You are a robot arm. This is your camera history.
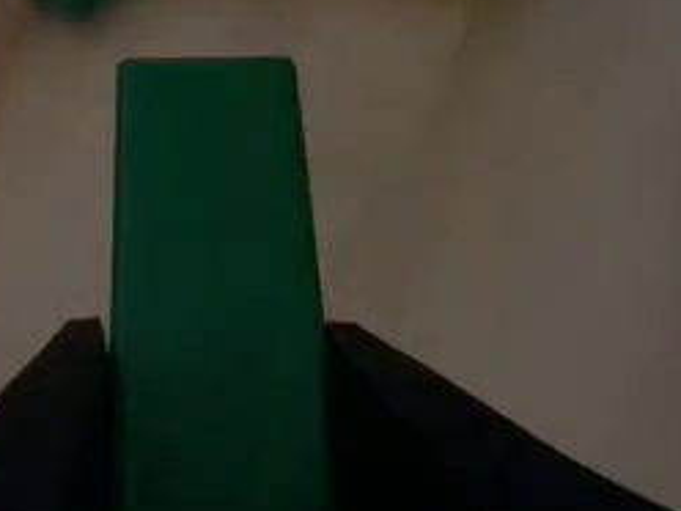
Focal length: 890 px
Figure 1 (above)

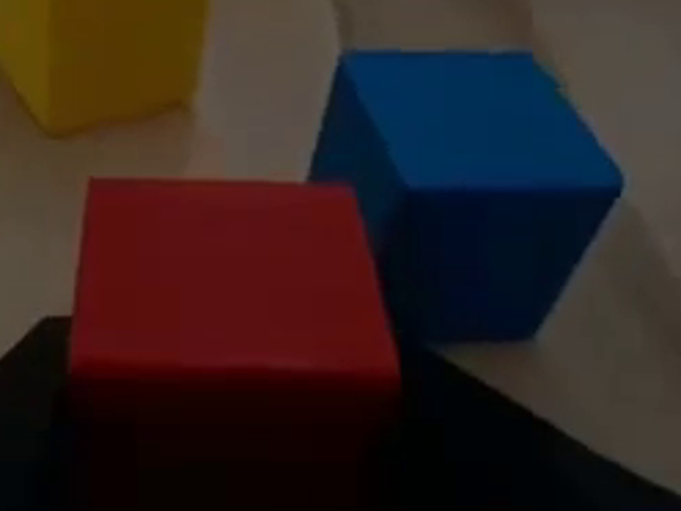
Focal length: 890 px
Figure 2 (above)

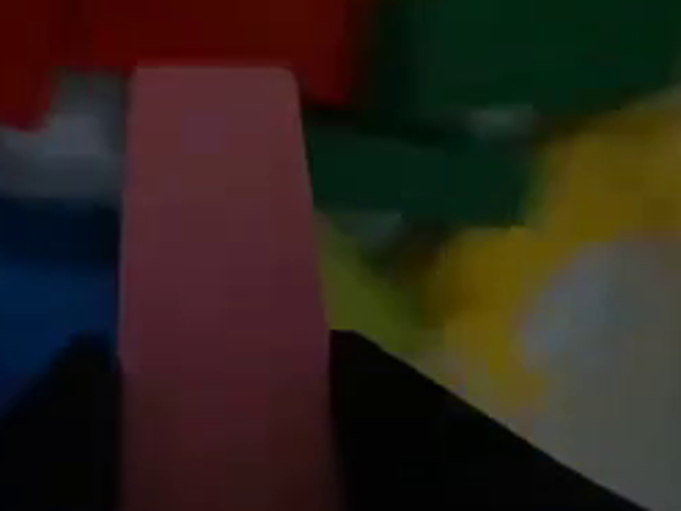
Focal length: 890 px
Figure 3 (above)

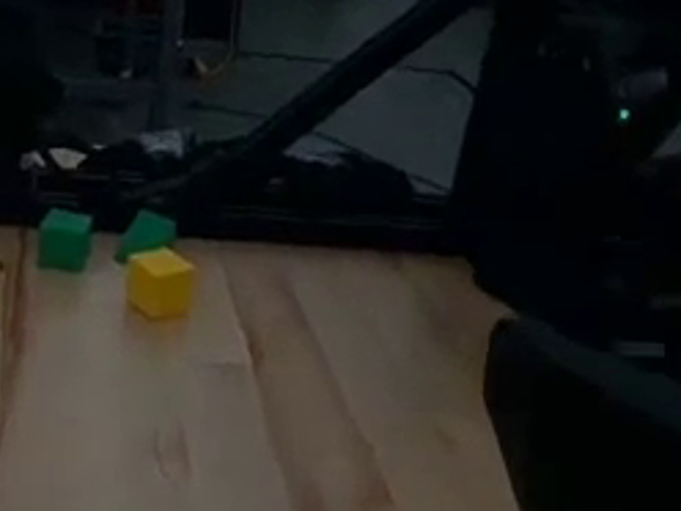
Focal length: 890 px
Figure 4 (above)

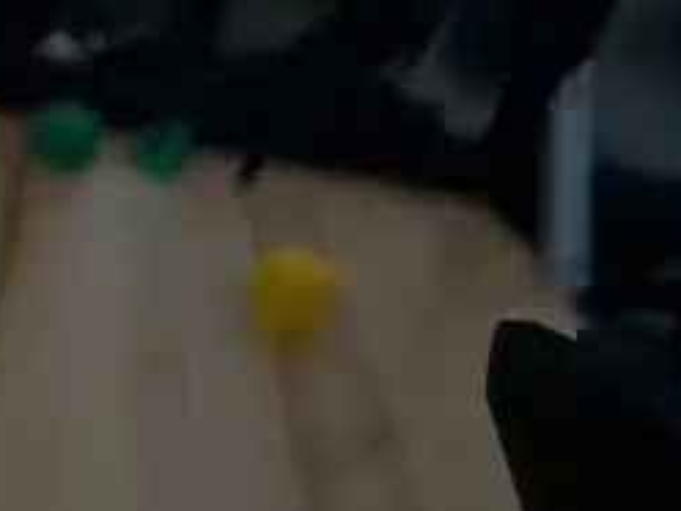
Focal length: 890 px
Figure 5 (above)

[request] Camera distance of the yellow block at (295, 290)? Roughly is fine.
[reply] ~0.45 m
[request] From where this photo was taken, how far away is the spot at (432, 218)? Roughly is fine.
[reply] ~0.63 m
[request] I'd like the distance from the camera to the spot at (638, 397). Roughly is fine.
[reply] ~0.09 m
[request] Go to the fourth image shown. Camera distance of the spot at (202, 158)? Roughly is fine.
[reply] ~0.73 m
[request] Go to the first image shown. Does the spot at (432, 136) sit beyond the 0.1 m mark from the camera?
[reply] yes
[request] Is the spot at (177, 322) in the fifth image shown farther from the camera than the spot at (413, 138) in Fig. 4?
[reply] no
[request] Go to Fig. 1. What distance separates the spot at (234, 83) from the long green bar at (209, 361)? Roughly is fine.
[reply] ~0.04 m
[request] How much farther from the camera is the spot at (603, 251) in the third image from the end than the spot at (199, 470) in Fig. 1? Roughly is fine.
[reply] 0.13 m
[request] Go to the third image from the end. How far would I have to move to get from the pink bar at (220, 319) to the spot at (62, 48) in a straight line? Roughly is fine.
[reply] ~0.07 m
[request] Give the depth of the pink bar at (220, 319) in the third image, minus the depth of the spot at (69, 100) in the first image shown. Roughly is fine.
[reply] -0.15 m
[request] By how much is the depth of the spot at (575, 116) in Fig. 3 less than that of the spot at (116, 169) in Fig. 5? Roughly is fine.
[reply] 0.37 m
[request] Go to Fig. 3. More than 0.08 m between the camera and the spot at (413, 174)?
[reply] yes
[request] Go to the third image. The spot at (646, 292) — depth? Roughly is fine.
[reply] ~0.23 m
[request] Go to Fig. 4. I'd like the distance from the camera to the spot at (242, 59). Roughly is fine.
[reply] ~4.45 m
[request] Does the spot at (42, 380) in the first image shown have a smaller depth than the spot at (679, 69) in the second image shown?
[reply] yes
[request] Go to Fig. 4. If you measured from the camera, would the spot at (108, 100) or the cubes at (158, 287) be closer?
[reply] the cubes at (158, 287)
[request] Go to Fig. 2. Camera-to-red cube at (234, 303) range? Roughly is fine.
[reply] ~0.09 m
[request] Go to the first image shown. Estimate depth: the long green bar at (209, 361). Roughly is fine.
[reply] ~0.09 m
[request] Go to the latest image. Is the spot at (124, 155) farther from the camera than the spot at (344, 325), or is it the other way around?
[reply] the spot at (124, 155)
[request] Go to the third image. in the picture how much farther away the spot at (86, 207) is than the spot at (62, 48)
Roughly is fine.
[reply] ~0.03 m
